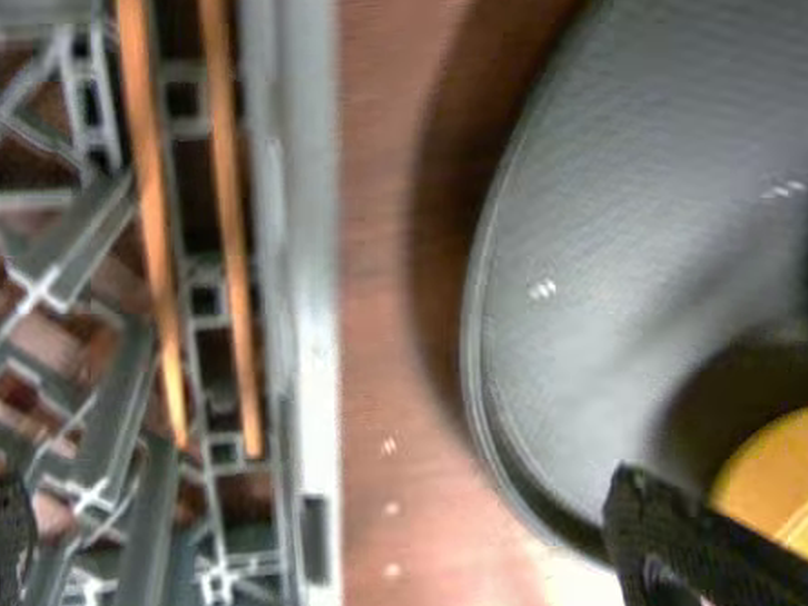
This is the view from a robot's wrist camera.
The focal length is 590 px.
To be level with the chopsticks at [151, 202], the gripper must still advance 105 millimetres.
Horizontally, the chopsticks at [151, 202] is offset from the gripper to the left.
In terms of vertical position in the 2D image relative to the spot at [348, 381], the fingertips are further down.
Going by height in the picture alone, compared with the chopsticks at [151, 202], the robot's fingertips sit lower.
